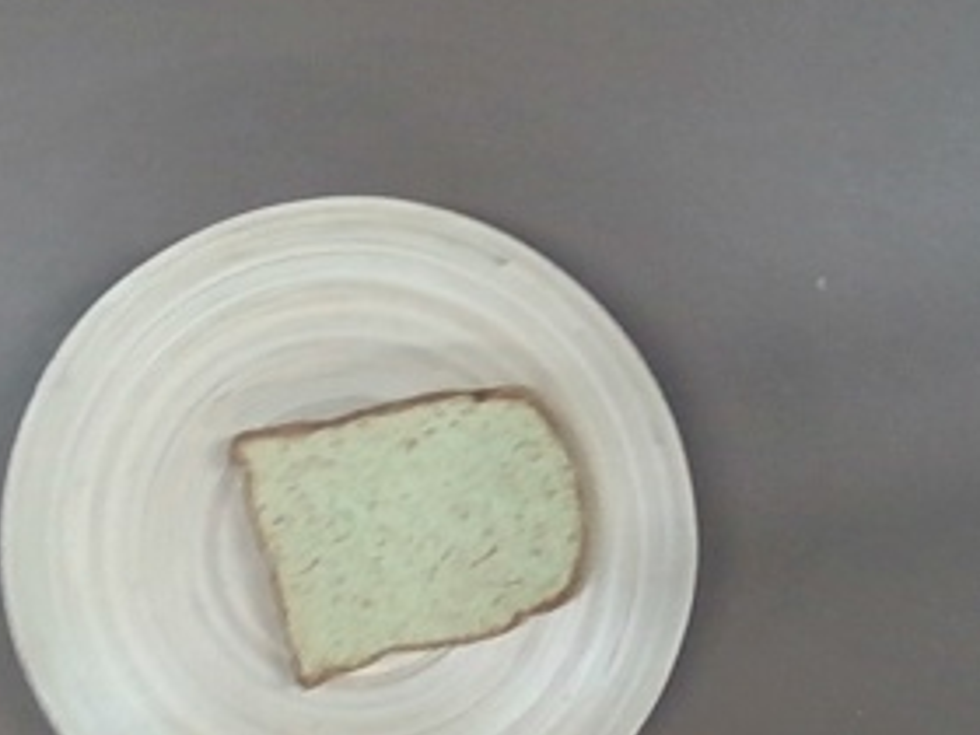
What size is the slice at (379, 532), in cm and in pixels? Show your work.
Physical size ≈ 14.0 cm
Edges: (268, 562), (576, 479)
Size in the image = sqrt((576 - 268)^2 + (562 - 479)^2) = 319 px
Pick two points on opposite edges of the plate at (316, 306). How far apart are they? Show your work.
Physical size ≈ 30.3 cm
Edges: (1, 542), (694, 542)
Size in the image = 694 - 1 = 693 px
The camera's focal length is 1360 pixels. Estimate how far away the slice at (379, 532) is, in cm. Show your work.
Distance from the camera = focal length * physical size / size in the image = 1360 * 14.0 / 319 = 59.7 cm
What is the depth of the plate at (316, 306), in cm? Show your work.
Distance from the camera = focal length * physical size / size in the image = 1360 * 30.3 / 693 = 59.5 cm
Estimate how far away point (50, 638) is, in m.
0.594
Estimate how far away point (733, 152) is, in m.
0.615
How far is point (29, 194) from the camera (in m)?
0.597
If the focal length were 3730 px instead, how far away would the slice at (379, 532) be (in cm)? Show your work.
Distance from the camera = focal length * physical size / size in the image = 3730 * 14.0 / 319 = 163.7 cm
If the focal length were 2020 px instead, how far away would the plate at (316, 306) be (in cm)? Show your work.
Distance from the camera = focal length * physical size / size in the image = 2020 * 30.3 / 693 = 88.3 cm
